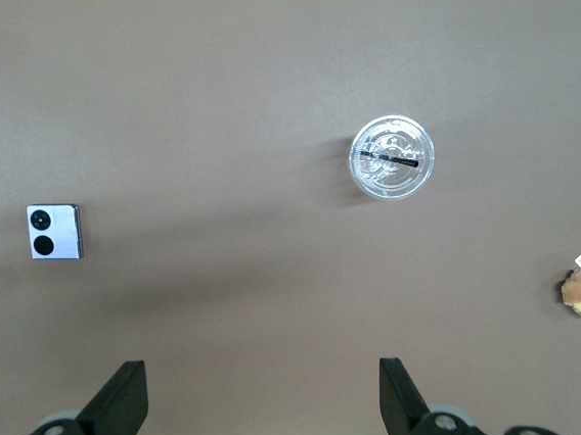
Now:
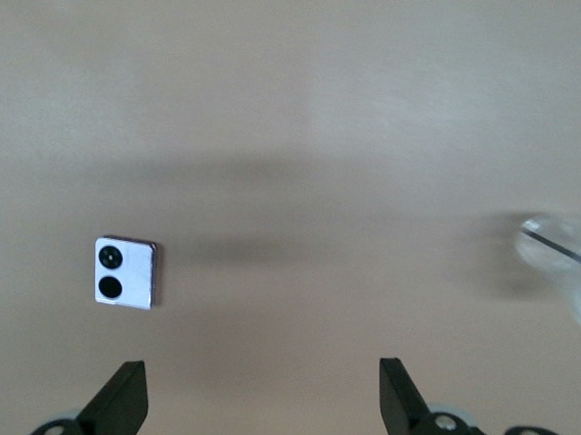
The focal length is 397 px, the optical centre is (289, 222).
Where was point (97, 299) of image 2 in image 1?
[34, 256]
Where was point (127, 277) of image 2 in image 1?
[56, 234]
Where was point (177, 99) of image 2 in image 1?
[78, 87]
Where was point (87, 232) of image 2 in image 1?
[19, 204]
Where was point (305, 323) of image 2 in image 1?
[205, 250]
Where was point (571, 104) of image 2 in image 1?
[363, 54]
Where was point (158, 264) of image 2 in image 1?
[81, 222]
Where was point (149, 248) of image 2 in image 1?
[72, 208]
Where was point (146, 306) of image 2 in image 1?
[76, 257]
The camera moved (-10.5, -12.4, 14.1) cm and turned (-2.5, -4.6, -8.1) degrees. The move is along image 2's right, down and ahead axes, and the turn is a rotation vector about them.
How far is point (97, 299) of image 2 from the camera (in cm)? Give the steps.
Same point in image 1: (34, 256)
Lens distortion: small
Without the rotation = (34, 256) rotated by (2.5, 4.6, 8.1) degrees = (76, 205)
Disparity in y = 205 - 299 = -94 px
Pixels from centre = 205 - 222 = -17 px
Depth = (focal length * move down - pixels from centre * move ahead) / disparity = (397 * (-12.4) - (-17) * 14.1) / (-94) = (-4922.8 - (-239.7)) / (-94) = -4683.1 / (-94) = 49.8 cm
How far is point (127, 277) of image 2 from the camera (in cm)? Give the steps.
Same point in image 1: (56, 234)
Lens distortion: small
Without the rotation = (56, 234) rotated by (2.5, 4.6, 8.1) degrees = (98, 187)
Disparity in y = 187 - 277 = -90 px
Pixels from centre = 187 - 222 = -35 px
Depth = (focal length * move down - pixels from centre * move ahead) / disparity = (397 * (-12.4) - (-35) * 14.1) / (-90) = (-4922.8 - (-493.5)) / (-90) = -4429.3 / (-90) = 49.2 cm
